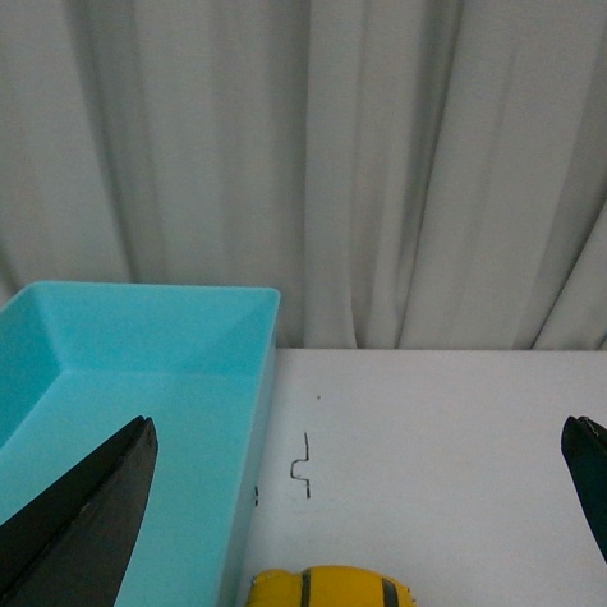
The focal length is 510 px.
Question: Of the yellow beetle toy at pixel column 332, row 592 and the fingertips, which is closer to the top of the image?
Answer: the fingertips

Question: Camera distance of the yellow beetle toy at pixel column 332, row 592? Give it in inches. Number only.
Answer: 12.0

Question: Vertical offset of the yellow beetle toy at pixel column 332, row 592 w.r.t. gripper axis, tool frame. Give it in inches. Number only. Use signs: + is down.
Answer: 9.0

